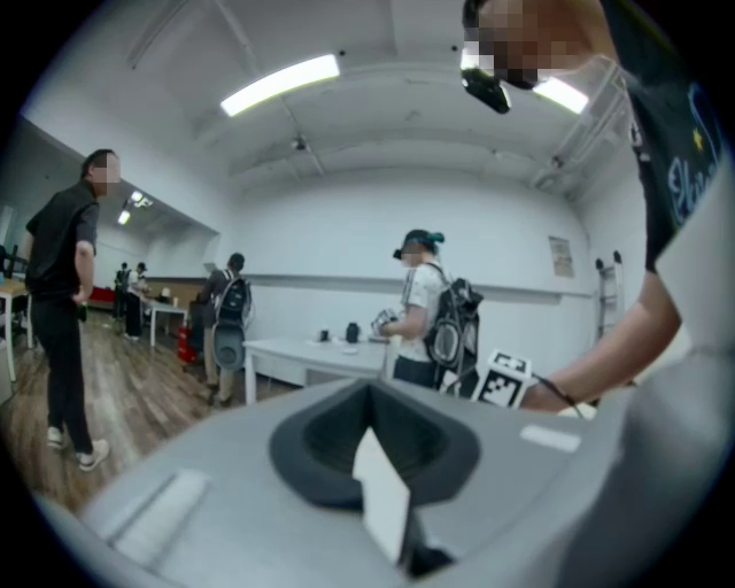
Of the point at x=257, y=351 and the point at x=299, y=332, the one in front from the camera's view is the point at x=257, y=351.
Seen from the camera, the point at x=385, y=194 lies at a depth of 201 cm.
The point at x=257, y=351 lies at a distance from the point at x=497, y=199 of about 303 cm.
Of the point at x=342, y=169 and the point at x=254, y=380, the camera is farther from the point at x=342, y=169.
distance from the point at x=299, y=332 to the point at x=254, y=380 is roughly 99 cm
